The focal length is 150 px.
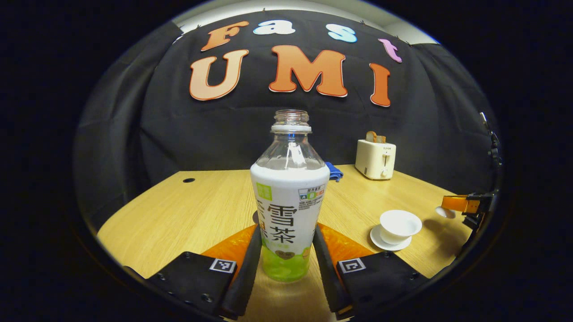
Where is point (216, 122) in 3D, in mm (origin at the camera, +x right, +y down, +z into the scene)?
(-295, -198, 533)

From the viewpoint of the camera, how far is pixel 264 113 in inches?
21.65

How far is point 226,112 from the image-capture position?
526mm

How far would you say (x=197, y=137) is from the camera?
534mm

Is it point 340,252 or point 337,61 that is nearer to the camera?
point 340,252

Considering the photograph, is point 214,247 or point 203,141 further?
point 203,141

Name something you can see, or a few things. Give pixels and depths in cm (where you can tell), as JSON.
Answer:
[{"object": "white teacup", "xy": [399, 225], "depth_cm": 15.6}, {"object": "uncapped water bottle", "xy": [288, 209]}]

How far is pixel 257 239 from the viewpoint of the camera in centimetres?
10.8

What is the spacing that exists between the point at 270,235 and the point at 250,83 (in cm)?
61.0

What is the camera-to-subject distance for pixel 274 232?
98 millimetres

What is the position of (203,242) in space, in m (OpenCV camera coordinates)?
(-0.148, 0.160, 0.187)

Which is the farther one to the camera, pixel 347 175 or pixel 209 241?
pixel 347 175

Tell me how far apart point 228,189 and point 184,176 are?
279 millimetres

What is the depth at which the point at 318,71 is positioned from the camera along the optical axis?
0.498 meters

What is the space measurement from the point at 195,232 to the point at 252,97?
1.840ft

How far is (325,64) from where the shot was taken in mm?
486

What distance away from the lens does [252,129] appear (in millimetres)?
567

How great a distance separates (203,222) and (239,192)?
0.178 meters
